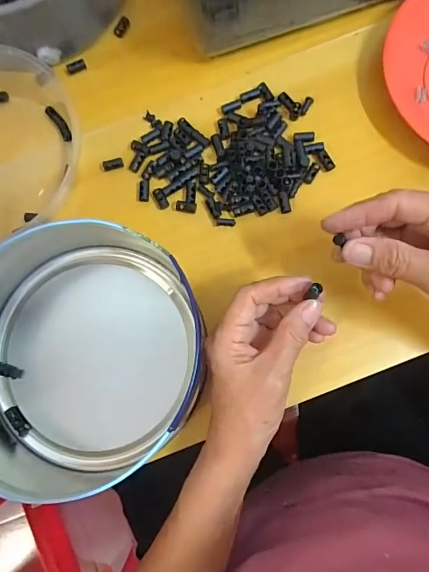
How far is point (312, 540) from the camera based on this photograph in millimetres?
276

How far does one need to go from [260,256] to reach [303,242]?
1.59 inches

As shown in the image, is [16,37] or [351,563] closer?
[351,563]

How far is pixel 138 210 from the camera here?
35.7cm

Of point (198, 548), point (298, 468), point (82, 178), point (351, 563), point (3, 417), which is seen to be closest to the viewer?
point (351, 563)

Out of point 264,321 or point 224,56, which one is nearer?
point 264,321

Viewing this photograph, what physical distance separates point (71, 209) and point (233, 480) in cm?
26.3

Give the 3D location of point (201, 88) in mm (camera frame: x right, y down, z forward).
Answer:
(-12, -189, 377)

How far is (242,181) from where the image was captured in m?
0.349

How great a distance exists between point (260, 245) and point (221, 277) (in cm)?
4.7

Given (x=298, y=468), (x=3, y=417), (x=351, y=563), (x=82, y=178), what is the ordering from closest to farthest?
(x=351, y=563) < (x=3, y=417) < (x=82, y=178) < (x=298, y=468)

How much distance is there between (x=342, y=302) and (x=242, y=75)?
0.234 meters

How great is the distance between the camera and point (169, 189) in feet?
1.171

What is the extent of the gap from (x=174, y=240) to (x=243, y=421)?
164 millimetres

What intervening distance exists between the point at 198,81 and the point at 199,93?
0.013 meters

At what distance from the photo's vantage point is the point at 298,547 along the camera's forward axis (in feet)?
0.891

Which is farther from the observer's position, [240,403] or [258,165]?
[258,165]

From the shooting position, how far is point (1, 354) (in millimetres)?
345

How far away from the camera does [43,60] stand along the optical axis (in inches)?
14.75

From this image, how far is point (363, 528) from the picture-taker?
0.910 feet

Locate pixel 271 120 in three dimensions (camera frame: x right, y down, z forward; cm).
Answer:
(5.3, -15.3, 36.3)

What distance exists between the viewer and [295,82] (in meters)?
0.368

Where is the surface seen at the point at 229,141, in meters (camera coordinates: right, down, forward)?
(0.013, -0.134, 0.363)
